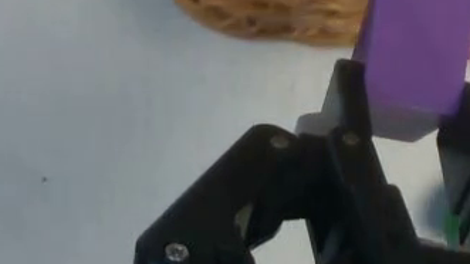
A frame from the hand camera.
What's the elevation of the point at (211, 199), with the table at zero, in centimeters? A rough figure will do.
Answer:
22
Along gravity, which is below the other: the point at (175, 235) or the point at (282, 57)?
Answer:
point at (282, 57)
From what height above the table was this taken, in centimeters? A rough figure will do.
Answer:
36
